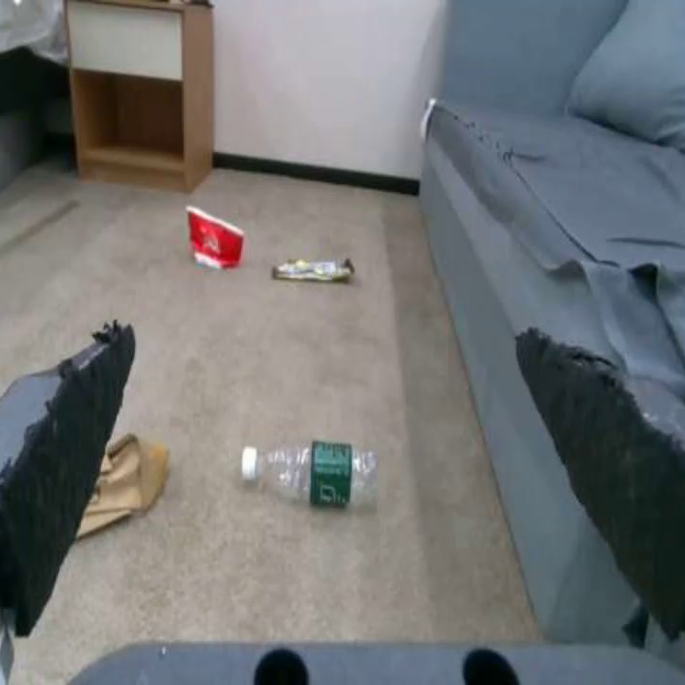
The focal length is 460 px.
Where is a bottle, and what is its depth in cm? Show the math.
Position in the image: (325, 474)
Edges: (242, 472), (375, 476)
Span in pixels = √((375 − 242)² + (476 − 472)²) = 133 px
Actual span ≈ 17.2 cm
Distance from the camera = focal length × actual span ÷ span in pixels = 460 × 17.2 ÷ 133 = 59.5 cm
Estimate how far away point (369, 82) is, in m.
1.65
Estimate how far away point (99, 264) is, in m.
1.10
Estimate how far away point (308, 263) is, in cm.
116.0
